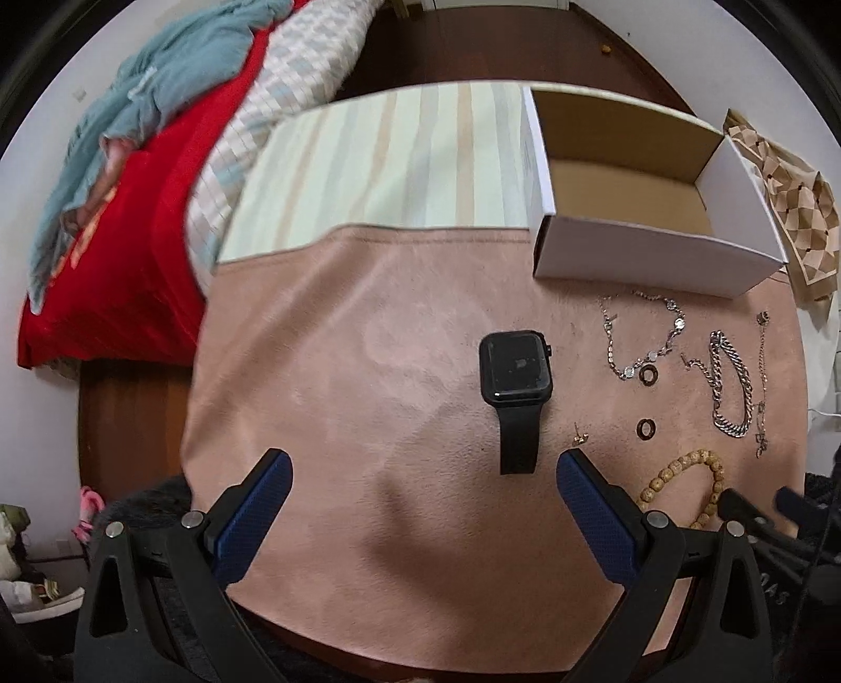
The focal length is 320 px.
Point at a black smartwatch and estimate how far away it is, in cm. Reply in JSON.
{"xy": [515, 371], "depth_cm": 14.4}
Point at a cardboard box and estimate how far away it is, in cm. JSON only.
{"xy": [637, 193], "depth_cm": 19.4}
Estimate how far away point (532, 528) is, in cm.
16.7
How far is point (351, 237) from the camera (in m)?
0.22
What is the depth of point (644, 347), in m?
0.17
